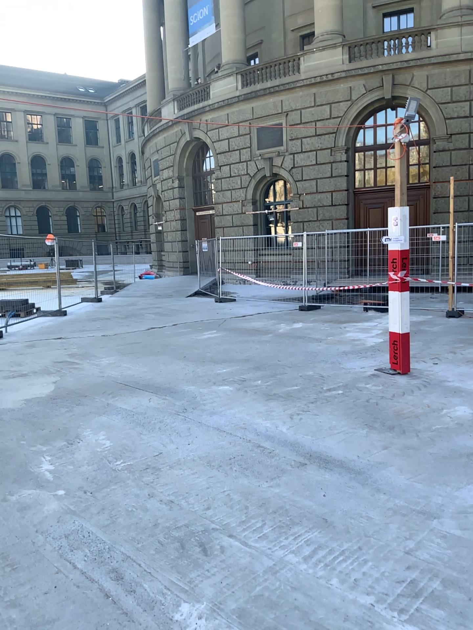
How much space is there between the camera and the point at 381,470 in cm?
368

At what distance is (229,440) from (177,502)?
1076 millimetres

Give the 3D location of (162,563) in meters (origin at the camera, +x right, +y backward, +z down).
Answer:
(-0.37, -2.64, 1.29)

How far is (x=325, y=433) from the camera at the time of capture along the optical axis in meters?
4.41

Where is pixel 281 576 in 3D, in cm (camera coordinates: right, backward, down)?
(22, -253, 129)

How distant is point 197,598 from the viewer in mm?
2375

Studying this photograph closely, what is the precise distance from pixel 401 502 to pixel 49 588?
2.05 m

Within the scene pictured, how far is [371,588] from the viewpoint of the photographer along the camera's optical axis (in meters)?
2.43

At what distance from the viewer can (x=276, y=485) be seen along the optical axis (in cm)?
349

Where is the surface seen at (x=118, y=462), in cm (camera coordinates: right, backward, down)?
(-87, -388, 115)

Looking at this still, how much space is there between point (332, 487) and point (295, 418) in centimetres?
136

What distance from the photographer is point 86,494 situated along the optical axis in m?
3.39

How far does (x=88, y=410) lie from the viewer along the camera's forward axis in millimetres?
4969

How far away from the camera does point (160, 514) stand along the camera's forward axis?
3.13 m

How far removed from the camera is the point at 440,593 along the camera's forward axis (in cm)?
239
